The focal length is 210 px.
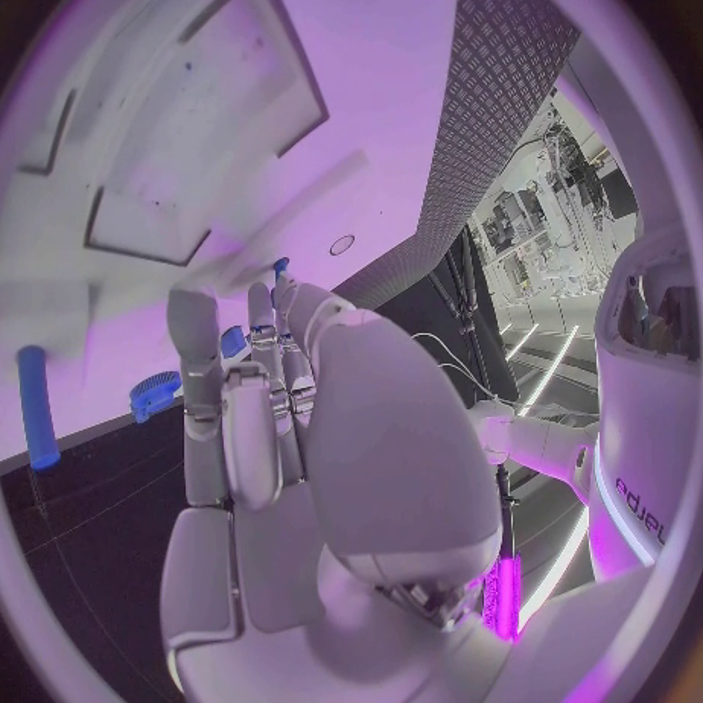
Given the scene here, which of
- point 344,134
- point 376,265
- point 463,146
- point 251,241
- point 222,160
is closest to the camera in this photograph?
point 222,160

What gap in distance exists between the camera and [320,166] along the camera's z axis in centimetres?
7.9

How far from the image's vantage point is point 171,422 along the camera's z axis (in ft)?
1.87

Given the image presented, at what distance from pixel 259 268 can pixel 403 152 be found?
106 millimetres

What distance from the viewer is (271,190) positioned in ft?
0.24

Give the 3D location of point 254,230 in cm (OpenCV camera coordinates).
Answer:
(-4.7, -4.8, 8.8)

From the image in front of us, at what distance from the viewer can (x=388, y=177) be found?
11.3cm

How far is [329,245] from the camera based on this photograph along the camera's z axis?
147mm

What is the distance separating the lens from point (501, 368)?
126.4cm

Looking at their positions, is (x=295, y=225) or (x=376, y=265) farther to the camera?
(x=376, y=265)

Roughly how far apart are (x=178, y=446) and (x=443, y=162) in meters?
0.93

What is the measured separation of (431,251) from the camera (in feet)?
1.19

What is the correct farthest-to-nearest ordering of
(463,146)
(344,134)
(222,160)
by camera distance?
(463,146) > (344,134) > (222,160)

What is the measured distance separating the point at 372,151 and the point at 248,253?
0.08 meters

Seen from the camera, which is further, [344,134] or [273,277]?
[273,277]

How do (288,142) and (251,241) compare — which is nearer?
(288,142)

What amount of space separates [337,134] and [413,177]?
7.9 cm

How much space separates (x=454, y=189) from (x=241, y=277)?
20.4 centimetres

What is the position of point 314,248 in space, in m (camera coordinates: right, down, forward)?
(-0.026, -0.059, 0.138)

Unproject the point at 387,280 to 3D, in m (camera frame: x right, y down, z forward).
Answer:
(0.072, -0.113, 0.402)

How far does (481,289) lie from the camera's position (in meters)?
1.27

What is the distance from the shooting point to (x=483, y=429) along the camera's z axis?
1.296 ft

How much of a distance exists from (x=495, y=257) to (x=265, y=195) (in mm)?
3746
